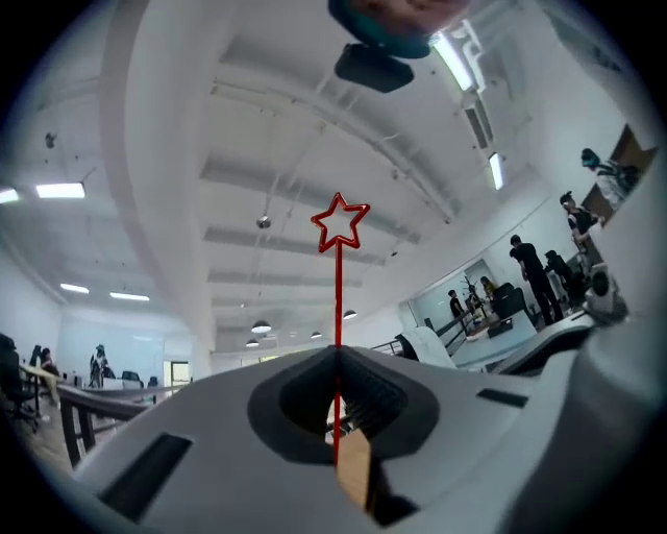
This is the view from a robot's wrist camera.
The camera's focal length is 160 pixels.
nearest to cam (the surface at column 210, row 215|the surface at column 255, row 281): The surface at column 210, row 215.
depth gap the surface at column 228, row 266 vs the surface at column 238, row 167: 1.46 meters.
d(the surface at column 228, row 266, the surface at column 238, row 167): 2.30 meters.
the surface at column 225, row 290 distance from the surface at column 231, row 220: 2.34 meters.
